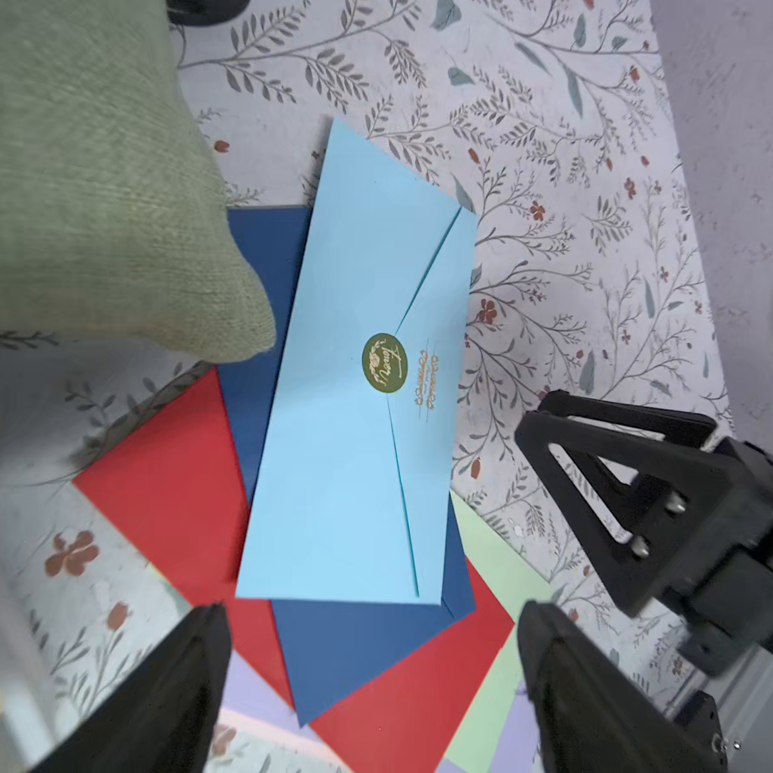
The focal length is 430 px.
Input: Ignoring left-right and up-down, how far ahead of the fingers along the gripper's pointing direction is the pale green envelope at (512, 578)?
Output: 12.4 cm
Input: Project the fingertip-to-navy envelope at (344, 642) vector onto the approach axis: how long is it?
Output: 7.2 cm
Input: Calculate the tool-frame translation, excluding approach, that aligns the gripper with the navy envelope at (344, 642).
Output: 2.0 cm left and 11.2 cm down
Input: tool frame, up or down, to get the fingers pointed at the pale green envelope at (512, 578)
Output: down
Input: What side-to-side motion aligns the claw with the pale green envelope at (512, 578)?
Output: 7.7 cm right
